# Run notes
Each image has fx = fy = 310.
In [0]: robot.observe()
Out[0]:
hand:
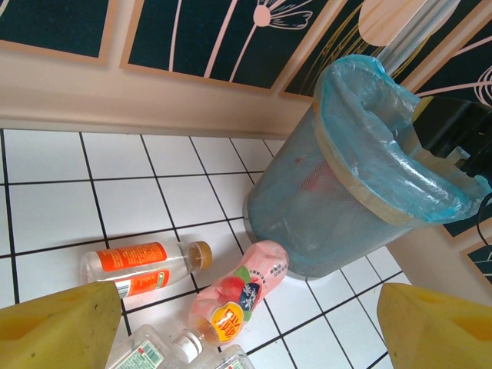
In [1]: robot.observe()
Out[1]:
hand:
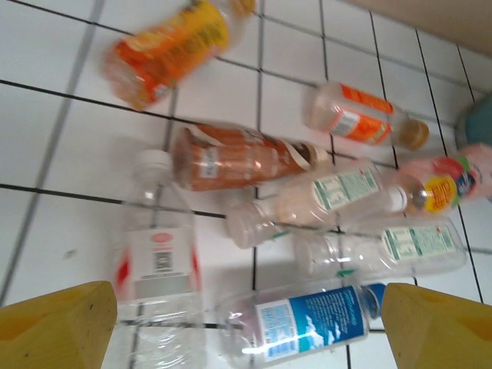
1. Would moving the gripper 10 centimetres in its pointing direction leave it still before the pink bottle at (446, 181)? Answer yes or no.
yes
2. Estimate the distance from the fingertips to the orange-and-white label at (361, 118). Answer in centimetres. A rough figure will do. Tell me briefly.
It's 30 centimetres.
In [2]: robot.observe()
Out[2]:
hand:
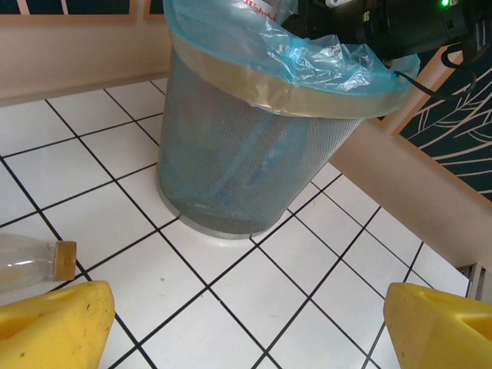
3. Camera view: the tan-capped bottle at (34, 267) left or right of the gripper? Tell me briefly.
Left, that's it.
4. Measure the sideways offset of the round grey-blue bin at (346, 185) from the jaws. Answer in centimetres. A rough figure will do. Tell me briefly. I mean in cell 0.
Close to 12 centimetres right.
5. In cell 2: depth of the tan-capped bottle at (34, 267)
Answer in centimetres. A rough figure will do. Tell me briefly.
Depth: 29 centimetres.
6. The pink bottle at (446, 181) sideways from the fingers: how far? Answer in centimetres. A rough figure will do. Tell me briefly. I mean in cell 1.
Approximately 22 centimetres right.
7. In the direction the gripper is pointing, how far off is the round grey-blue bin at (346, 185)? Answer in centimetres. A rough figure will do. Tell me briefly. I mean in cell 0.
Looks like 25 centimetres.
